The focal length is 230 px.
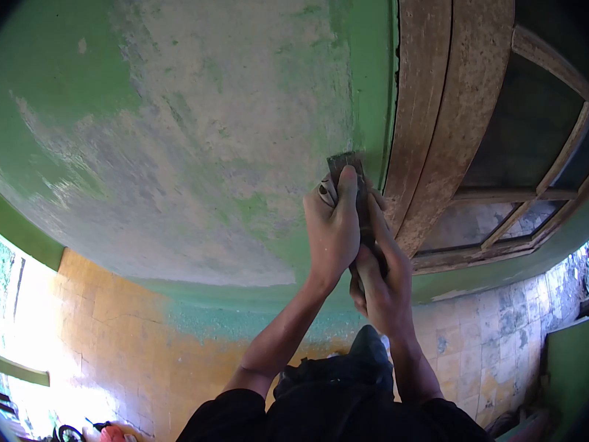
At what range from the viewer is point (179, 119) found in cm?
20.0

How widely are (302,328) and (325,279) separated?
0.337ft

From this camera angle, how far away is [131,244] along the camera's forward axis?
0.529 meters

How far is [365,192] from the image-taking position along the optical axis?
24.6cm

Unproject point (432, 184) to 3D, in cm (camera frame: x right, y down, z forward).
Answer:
(20.2, -5.3, 28.2)

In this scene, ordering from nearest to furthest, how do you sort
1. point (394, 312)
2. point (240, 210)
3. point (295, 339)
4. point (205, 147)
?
1. point (394, 312)
2. point (205, 147)
3. point (295, 339)
4. point (240, 210)

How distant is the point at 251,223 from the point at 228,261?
22.4cm

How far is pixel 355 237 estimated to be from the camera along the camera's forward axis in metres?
0.229

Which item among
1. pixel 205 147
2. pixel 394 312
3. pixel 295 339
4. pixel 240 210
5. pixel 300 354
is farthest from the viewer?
pixel 300 354

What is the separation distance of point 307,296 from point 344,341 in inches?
51.19

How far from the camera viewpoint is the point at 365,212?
0.245 meters

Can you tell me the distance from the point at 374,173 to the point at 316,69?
154 millimetres

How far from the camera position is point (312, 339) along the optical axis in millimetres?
1336

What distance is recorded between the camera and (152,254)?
582mm

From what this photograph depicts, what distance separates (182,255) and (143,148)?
1.320 feet

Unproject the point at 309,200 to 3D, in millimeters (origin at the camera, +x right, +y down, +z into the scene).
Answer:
(16, -21, 238)

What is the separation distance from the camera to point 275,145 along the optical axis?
0.782ft

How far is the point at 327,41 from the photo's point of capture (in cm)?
13.6

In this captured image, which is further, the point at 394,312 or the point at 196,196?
the point at 196,196

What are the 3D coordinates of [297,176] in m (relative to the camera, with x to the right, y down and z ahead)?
(0.004, -0.056, 0.283)

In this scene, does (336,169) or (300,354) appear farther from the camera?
(300,354)

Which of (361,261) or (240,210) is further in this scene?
(240,210)

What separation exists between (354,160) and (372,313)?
0.169 m
